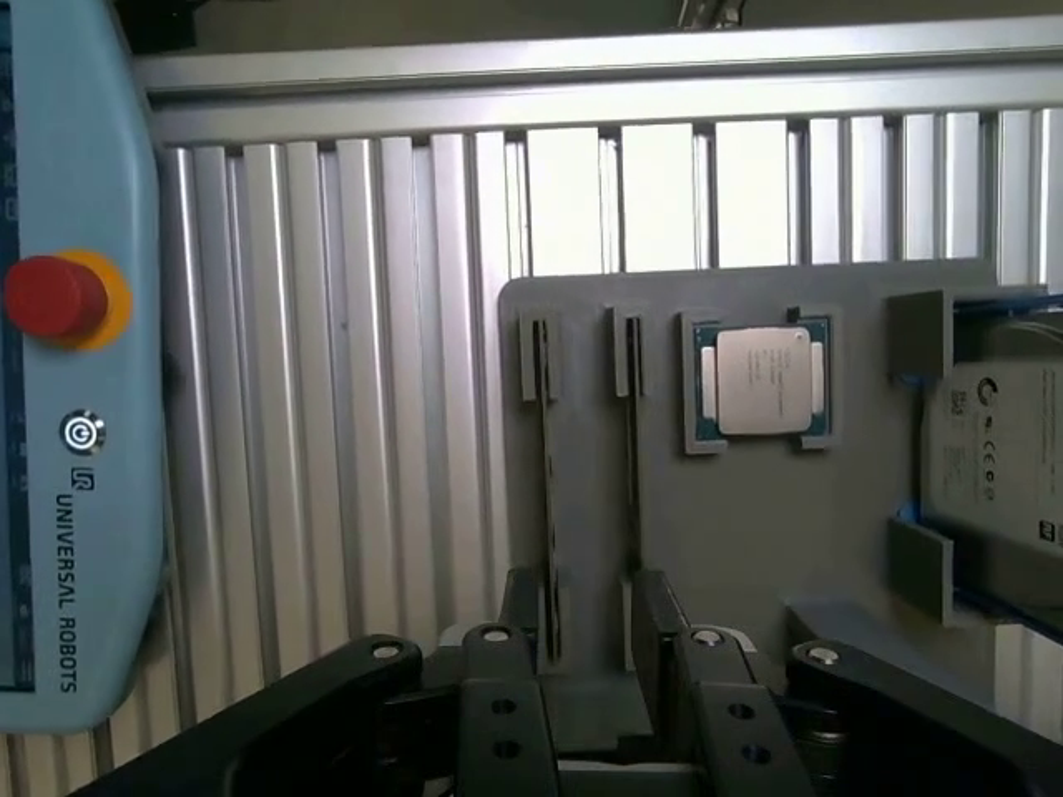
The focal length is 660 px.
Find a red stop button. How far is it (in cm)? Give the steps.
Position in the image: (53, 294)
Edges: (55, 258), (55, 339)
Apparent span = 339 - 258 = 81 px
Physical span ≈ 2.8 cm
Depth = focal length · physical span / apparent span = 660 · 2.8 / 81 = 22.8 cm
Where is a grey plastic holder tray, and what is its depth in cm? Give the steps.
Position in the image: (766, 523)
Edges: (507, 476), (910, 462)
Apparent span = √((910 - 507)² + (476 - 462)²) = 403 px
Physical span ≈ 17.1 cm
Depth = focal length · physical span / apparent span = 660 · 17.1 / 403 = 28.0 cm
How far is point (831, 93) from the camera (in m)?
0.28
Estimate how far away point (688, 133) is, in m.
0.28
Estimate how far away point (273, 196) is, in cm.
28.2
